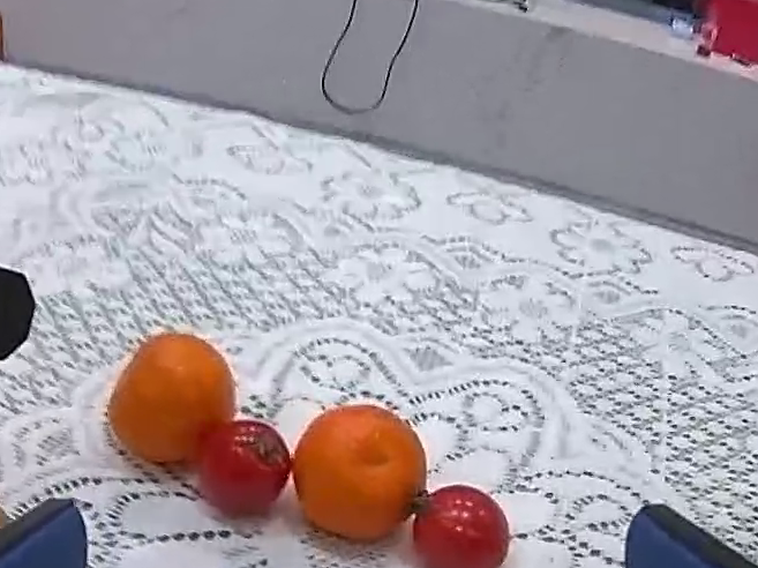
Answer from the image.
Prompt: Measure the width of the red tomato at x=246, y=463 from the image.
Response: Somewhere near 1.2 inches.

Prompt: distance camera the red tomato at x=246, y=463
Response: That's 10.7 inches.

